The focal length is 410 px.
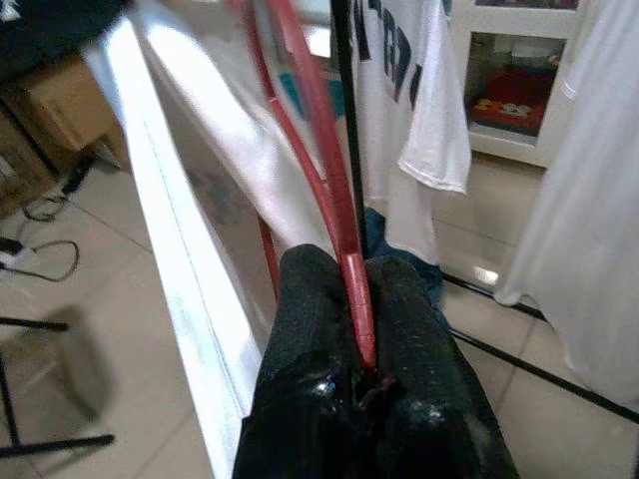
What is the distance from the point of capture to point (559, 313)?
83.4cm

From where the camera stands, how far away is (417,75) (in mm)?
506

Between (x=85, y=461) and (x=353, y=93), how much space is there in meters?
0.953

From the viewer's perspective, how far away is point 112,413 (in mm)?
931

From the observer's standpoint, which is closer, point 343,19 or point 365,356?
point 365,356

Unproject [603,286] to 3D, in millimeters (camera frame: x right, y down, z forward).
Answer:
(491, 90, 694)

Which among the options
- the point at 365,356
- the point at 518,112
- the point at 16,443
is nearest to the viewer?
the point at 365,356

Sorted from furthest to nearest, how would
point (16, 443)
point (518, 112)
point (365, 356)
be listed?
point (518, 112) → point (16, 443) → point (365, 356)

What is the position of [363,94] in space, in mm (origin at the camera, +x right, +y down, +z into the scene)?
(81, -262, 744)

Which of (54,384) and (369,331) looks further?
(54,384)

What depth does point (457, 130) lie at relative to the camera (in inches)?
21.06

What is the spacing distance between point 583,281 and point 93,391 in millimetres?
1109

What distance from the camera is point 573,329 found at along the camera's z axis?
2.668 ft

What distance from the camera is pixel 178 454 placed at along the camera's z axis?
850 millimetres

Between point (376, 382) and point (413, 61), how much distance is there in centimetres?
52.7

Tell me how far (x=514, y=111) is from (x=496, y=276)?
0.553 metres

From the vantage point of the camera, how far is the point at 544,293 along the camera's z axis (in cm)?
85.3

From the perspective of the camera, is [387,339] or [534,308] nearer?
[387,339]

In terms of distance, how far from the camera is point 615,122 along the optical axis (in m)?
0.574

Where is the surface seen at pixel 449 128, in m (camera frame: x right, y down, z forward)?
(0.169, -0.139, 0.522)

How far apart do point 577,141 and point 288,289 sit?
0.709 meters

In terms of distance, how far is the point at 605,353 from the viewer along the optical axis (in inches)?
29.36

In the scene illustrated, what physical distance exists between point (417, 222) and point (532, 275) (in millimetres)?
313
